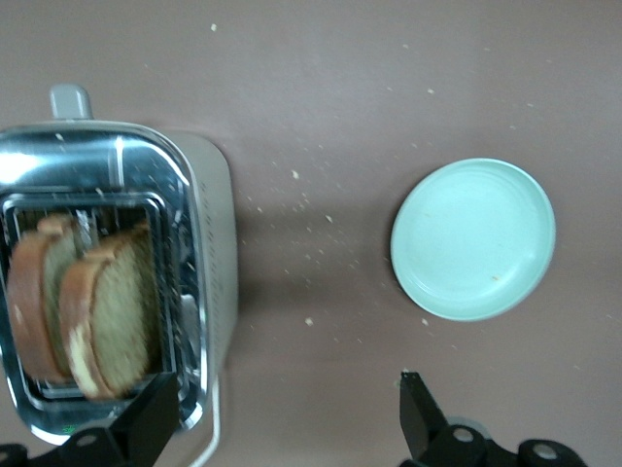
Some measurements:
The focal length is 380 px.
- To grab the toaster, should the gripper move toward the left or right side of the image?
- left
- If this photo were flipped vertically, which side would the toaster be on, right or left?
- left
